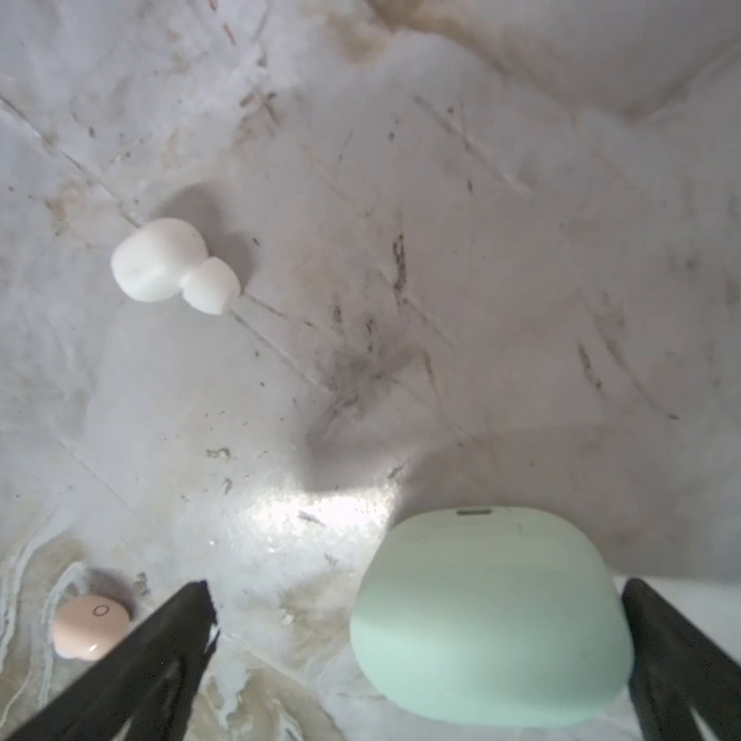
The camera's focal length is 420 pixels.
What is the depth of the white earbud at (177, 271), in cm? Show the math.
Physical size: about 1.9 cm
Edge pixels: (145, 301), (206, 246)
Size in the image = sqrt((206 - 145)^2 + (301 - 246)^2) = 82 px
Distance = focal length * physical size / size in the image = 420 * 1.9 / 82 = 9.7 cm
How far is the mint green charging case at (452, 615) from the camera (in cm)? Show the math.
Physical size: about 5.4 cm
Edge pixels: (353, 613), (625, 620)
Size in the image = sqrt((625 - 353)^2 + (620 - 613)^2) = 272 px
Distance = focal length * physical size / size in the image = 420 * 5.4 / 272 = 8.3 cm
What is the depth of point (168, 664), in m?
0.077
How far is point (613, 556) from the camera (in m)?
0.103
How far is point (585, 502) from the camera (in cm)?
10.1
